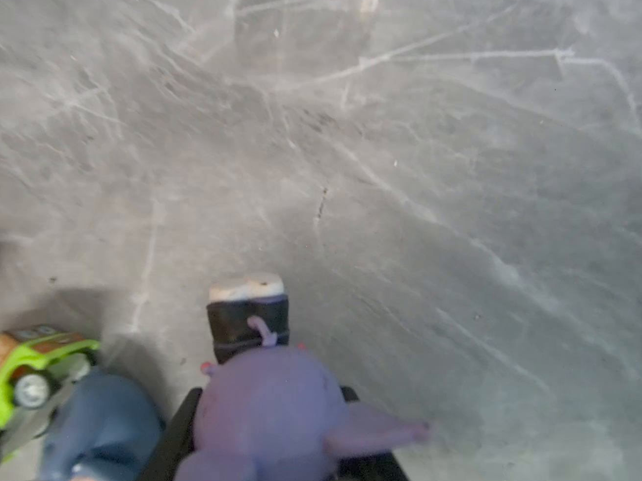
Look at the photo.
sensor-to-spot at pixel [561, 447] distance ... 0.15 m.
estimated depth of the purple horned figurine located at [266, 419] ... 0.07 m.
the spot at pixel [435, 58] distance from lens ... 0.16 m.
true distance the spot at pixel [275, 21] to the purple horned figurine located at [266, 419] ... 0.15 m.
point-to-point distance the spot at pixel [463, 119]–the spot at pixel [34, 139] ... 0.19 m.
